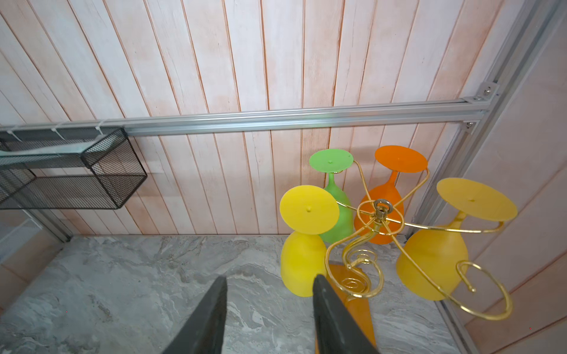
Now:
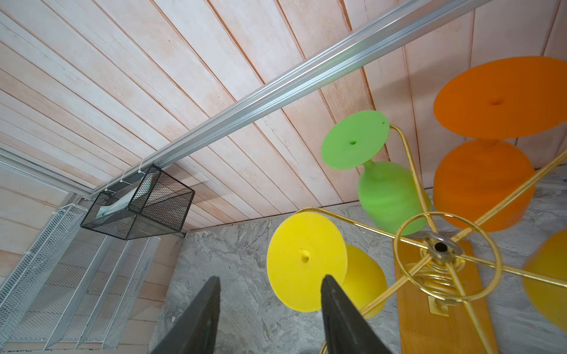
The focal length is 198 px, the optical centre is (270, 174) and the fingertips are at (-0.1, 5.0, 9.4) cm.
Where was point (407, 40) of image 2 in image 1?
[356, 124]
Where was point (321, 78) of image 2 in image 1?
[306, 122]
